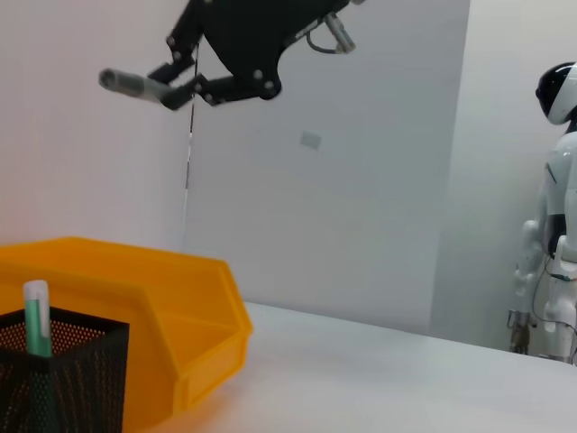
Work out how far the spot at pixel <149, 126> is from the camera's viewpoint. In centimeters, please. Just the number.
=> 76.5
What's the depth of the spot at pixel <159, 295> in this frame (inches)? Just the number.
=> 21.0
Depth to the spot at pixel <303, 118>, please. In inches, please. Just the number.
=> 32.2
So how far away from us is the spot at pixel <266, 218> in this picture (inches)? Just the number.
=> 33.3
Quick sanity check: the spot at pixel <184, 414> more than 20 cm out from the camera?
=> Yes
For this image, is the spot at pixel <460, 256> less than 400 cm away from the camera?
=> Yes
